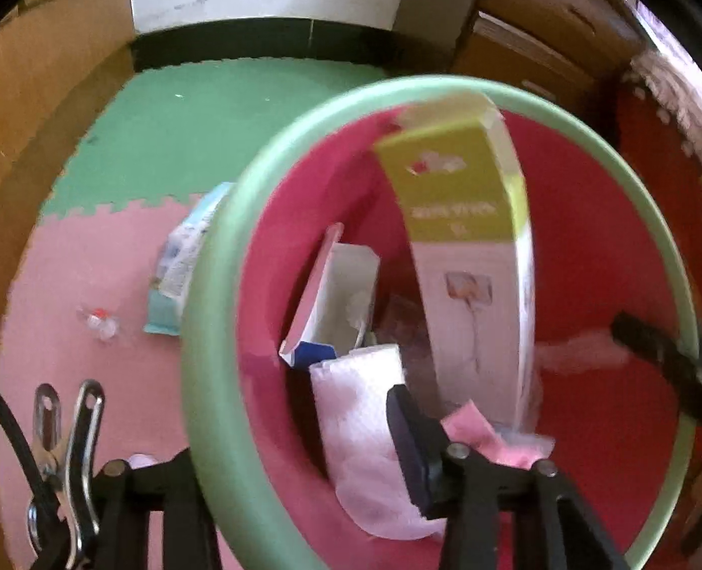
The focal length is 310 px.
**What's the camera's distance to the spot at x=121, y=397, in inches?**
about 9.2 in

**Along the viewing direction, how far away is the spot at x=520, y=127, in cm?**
about 14.1 cm

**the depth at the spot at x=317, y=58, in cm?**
about 65.6 cm

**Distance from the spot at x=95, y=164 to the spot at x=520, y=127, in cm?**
about 58.5 cm

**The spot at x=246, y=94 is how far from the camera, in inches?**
about 20.0 in

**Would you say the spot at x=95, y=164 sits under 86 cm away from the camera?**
yes

